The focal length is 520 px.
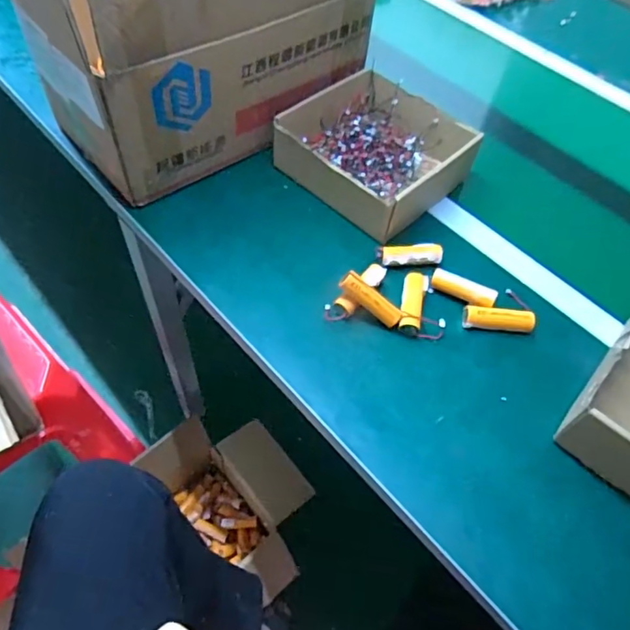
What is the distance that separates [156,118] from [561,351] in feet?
1.635

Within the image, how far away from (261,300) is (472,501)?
0.291 metres

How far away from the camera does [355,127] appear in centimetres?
70.1

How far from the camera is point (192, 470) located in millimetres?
1080

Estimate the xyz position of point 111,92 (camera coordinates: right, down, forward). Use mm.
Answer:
(-199, -216, 504)

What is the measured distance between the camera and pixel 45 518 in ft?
1.950

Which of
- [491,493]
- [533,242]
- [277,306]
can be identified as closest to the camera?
[491,493]

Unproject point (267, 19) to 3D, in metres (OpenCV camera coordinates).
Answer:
(-0.051, -0.318, 0.557)

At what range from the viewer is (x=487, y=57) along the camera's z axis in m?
1.041

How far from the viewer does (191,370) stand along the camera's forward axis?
3.742 ft

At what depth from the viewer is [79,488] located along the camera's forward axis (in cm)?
60.6

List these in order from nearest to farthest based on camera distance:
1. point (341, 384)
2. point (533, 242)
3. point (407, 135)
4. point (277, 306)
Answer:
point (341, 384), point (277, 306), point (407, 135), point (533, 242)

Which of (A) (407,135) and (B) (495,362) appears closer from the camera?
(B) (495,362)

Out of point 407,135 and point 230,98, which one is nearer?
point 230,98

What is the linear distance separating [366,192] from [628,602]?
1.477ft

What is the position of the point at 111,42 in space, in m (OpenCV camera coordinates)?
(-0.183, -0.244, 0.463)

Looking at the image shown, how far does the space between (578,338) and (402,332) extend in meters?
0.195

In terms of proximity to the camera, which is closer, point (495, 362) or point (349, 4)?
point (495, 362)

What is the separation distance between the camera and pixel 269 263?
0.603 meters

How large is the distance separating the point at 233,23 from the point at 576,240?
632 mm

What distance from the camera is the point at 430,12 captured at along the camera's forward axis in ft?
3.437

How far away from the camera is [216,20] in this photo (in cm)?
52.0

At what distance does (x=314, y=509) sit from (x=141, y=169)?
72.9 centimetres
